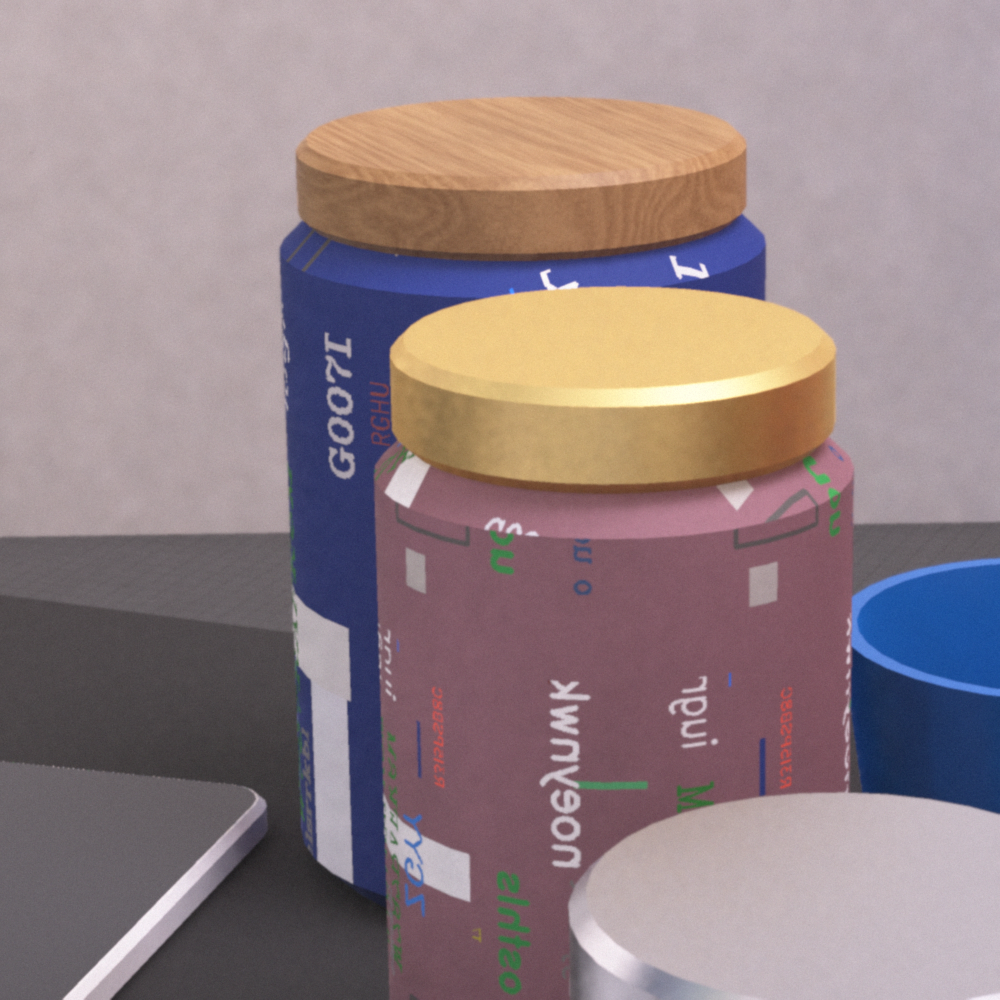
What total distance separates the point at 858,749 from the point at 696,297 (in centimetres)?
8.5

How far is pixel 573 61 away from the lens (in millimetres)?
3540

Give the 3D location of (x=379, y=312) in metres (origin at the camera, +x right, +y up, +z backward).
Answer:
(-0.021, 0.033, -0.573)

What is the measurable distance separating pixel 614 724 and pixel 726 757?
0.02m

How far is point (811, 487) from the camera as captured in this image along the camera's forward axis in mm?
467

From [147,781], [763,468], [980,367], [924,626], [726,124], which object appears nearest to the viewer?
[763,468]

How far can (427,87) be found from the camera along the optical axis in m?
3.55

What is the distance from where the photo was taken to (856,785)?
26.38 inches

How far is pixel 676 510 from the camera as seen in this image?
45.4 centimetres

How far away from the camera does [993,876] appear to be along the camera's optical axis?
374 mm

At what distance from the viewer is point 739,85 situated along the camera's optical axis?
354.6cm

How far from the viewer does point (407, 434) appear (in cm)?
47.1

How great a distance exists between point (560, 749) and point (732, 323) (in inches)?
2.76

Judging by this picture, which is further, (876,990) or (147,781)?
(147,781)

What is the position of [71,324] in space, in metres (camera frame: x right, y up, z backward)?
(-0.472, 0.193, -3.628)

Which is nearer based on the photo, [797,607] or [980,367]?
[797,607]

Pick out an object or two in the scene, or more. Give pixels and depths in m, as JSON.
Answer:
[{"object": "jar", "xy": [596, 603], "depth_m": 0.455}]

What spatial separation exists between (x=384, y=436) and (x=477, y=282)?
34 mm
